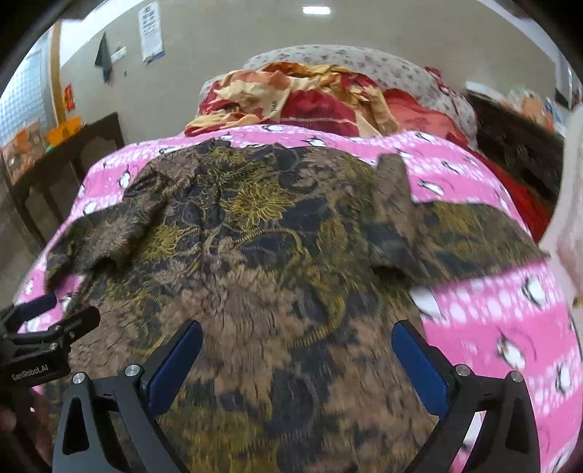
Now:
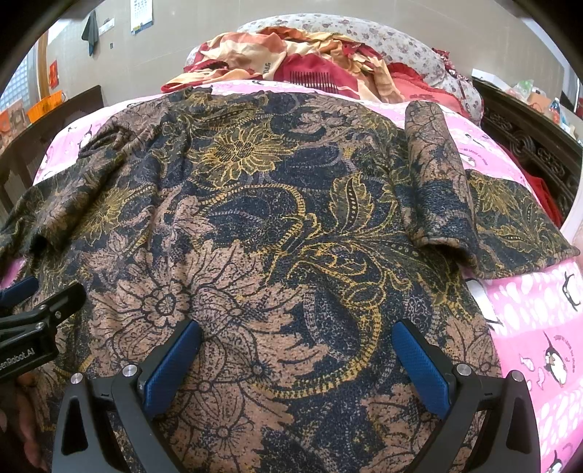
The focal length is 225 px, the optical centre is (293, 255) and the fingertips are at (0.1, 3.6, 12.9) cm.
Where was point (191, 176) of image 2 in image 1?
[225, 222]
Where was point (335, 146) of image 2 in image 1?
[324, 196]
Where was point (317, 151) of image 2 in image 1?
[311, 202]
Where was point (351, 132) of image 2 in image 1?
[336, 184]
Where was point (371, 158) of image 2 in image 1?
[347, 204]
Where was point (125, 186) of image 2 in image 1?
[173, 225]
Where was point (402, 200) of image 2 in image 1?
[365, 235]
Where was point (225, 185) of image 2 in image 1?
[249, 228]
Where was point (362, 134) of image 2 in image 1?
[343, 184]
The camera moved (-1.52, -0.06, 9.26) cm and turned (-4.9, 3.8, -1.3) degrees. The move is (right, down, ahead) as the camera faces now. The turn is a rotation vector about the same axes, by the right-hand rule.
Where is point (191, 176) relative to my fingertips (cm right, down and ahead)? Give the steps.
Match in image 1: (225, 222)
Lens distortion: too large to triangulate
Estimated depth ≈ 16.5 cm
Right of the camera ≈ -8.5 cm
Down from the camera ≈ -6.6 cm
Offset = (right, down, depth) - fingertips = (-8.5, -6.6, 16.5) - (0.1, 3.6, 12.9) = (-8.6, -10.2, 3.6) cm
Is that point where the fingertips would close? no
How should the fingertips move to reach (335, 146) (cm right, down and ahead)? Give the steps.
Match in image 1: (324, 196)
Lens distortion: too large to triangulate
Estimated depth ≈ 18.2 cm
Right of the camera ≈ 3.8 cm
Down from the camera ≈ -9.9 cm
Offset = (right, down, depth) - fingertips = (3.8, -9.9, 18.2) - (0.1, 3.6, 12.9) = (3.7, -13.5, 5.3) cm
Is that point where the fingertips would close? no
